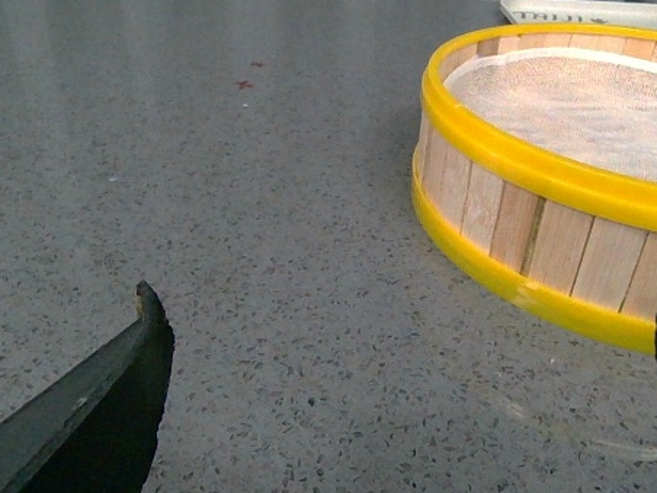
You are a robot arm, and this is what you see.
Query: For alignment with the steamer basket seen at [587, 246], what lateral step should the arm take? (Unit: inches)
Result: 2.9 in to the right or so.
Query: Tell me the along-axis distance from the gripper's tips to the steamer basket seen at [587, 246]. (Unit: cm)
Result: Approx. 9.4 cm.
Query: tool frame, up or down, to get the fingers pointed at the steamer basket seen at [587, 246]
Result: It's down in the gripper's frame.
